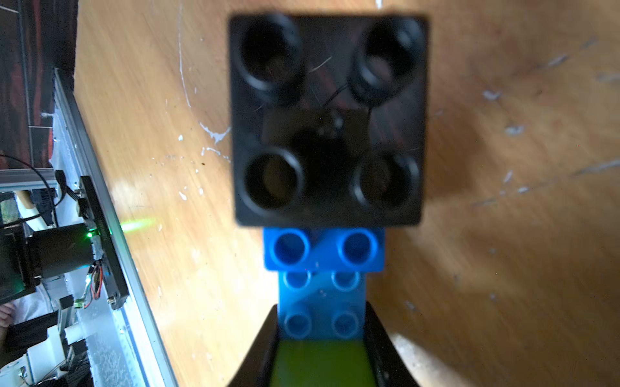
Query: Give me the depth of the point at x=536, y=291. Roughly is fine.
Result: Looks like 0.07 meters.
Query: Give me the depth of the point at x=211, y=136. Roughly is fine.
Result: Looks like 0.15 meters.
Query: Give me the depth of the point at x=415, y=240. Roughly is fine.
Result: Looks like 0.08 meters.
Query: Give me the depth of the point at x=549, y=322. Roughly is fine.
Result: Looks like 0.06 meters.
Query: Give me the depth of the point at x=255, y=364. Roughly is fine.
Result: Looks like 0.06 meters.
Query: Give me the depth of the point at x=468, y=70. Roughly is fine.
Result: Looks like 0.07 meters.
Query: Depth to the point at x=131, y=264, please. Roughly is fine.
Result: Close to 0.29 meters.
